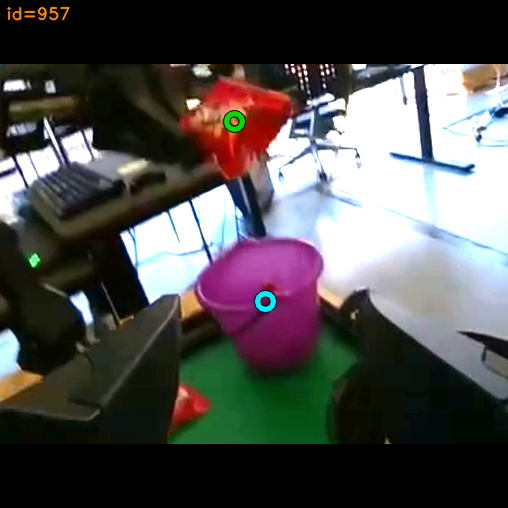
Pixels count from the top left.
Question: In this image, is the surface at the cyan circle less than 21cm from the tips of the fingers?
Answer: No

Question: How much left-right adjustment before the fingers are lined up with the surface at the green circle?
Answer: 1.0cm left

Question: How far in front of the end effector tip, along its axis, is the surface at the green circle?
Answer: Approx. 16.9cm

